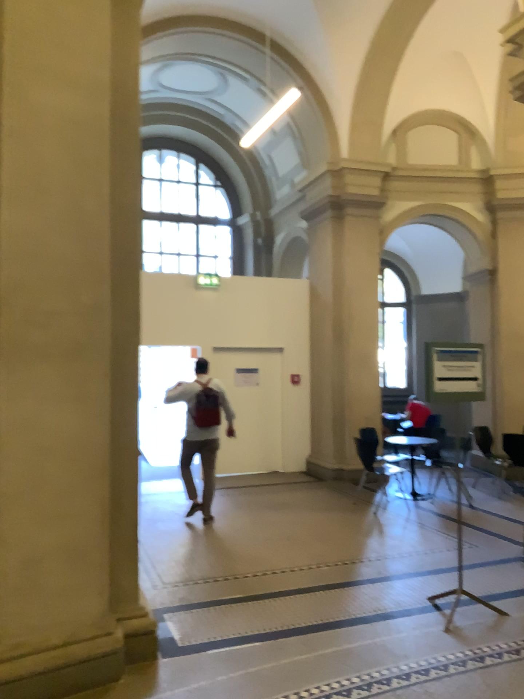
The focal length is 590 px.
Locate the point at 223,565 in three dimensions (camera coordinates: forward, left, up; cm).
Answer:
(473, 30, -180)

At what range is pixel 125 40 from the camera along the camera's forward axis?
3500 mm

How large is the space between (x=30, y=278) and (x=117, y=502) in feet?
4.37

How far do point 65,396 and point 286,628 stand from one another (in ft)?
6.51

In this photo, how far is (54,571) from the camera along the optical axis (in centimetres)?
303

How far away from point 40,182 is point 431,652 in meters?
3.36

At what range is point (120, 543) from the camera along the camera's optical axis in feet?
11.0

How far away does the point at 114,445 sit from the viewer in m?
3.35

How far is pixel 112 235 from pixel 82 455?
1.25 metres

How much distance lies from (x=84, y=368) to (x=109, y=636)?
1454mm

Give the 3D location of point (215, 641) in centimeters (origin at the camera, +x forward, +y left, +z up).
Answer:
(348, 27, -178)

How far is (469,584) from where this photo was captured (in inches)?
168

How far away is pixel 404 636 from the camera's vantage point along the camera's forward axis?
3516 millimetres

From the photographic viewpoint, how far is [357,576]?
447cm

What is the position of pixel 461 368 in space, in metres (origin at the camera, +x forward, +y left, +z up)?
(4.10, -1.40, -0.19)

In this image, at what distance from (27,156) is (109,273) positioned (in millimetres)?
737

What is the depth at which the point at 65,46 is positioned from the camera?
317 cm

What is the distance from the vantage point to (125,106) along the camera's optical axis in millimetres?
3471
